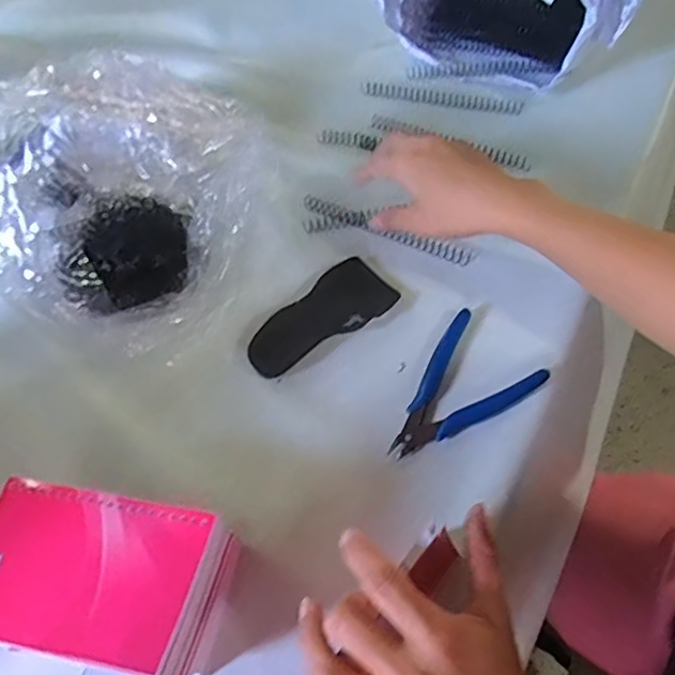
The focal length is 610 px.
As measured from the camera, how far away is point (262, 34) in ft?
2.295

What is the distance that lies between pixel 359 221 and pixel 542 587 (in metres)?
0.333

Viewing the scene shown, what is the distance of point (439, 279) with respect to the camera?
482mm

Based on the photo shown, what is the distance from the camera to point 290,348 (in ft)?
1.536

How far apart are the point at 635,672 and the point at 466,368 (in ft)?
0.964

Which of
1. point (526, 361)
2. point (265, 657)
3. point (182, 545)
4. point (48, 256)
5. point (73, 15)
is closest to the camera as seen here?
point (182, 545)

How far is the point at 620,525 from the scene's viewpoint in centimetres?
50.8

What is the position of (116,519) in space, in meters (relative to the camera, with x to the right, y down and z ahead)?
(-0.118, 0.101, 0.361)

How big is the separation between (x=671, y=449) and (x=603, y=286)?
0.927m

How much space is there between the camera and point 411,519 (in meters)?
0.403

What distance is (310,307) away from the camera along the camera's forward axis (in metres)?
0.481

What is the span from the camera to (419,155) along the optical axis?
425 mm

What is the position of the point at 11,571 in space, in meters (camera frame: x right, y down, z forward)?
(-0.170, 0.127, 0.360)

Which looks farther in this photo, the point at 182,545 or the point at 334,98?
the point at 334,98

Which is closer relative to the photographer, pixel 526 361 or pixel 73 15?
pixel 526 361

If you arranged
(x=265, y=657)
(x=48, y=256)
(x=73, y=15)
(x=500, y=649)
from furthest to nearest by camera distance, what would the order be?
(x=73, y=15) > (x=48, y=256) > (x=265, y=657) > (x=500, y=649)

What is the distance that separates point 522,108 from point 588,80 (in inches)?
2.49

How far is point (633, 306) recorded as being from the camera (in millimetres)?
367

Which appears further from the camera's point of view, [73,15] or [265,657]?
[73,15]

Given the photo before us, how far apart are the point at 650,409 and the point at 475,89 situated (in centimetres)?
83.0

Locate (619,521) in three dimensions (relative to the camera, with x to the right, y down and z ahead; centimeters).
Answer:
(25.6, 16.8, 51.1)

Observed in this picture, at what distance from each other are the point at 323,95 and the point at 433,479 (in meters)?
0.397

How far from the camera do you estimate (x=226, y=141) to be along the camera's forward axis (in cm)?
50.2
